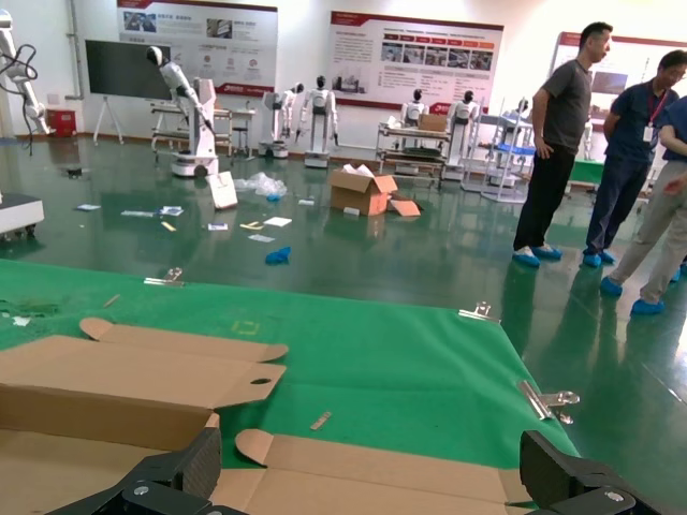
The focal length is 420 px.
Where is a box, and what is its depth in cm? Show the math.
Position in the image: (359, 192)
Edges: (331, 190), (387, 196)
Apparent size = √((387 − 331)² + (196 − 190)²) = 56 px
Real size ≈ 60.5 cm
Distance from the camera = focal length × real size / apparent size = 420 × 60.5 / 56 = 453.8 cm
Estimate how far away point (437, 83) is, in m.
5.905
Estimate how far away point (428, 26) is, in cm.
568.7
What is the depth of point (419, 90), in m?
5.944
